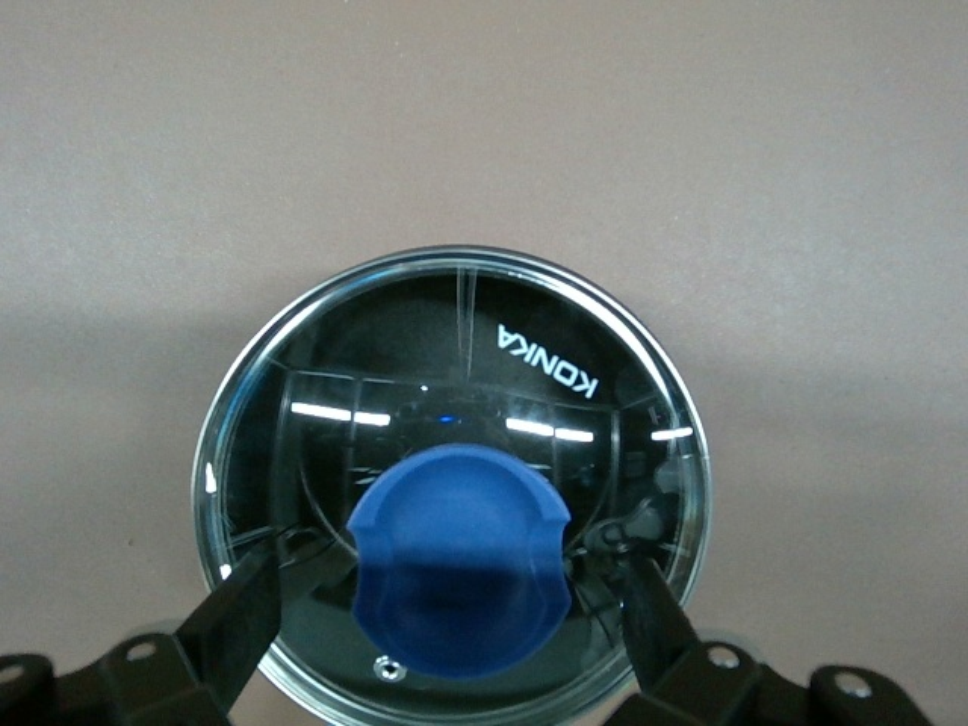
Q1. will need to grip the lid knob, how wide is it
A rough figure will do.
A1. I'd put it at 51 mm.

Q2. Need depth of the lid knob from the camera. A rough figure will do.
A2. It's roughly 149 mm from the lens.

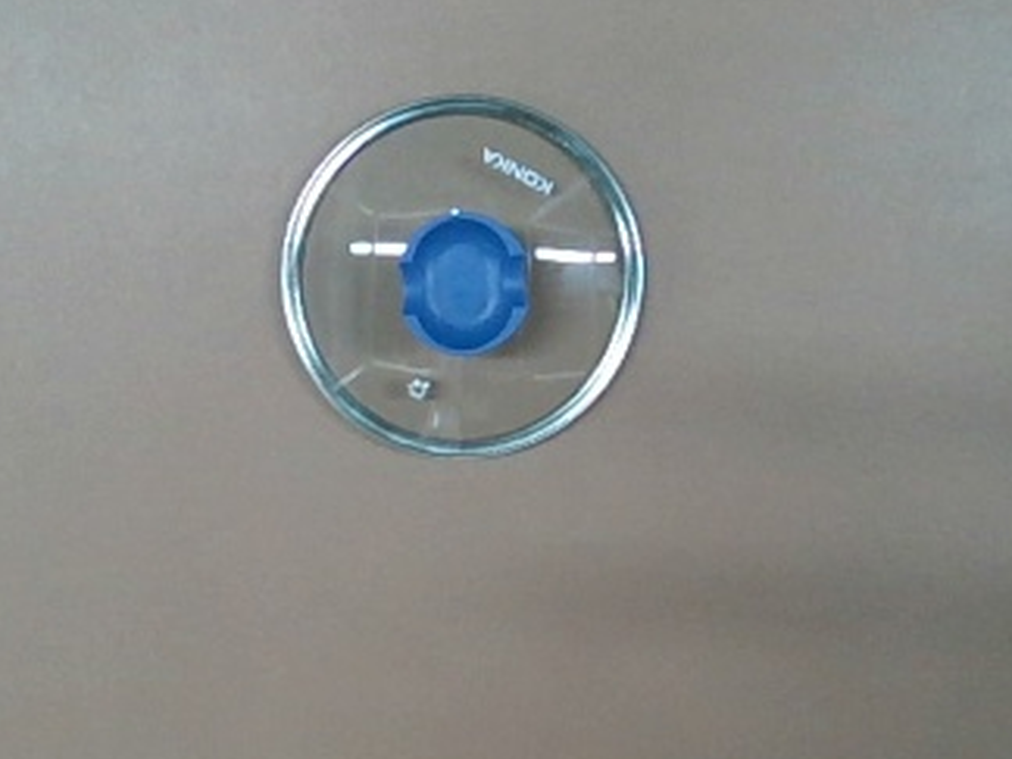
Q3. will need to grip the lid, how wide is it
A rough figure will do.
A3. I'd put it at 173 mm.

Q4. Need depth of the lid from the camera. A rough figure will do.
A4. It's roughly 530 mm from the lens.

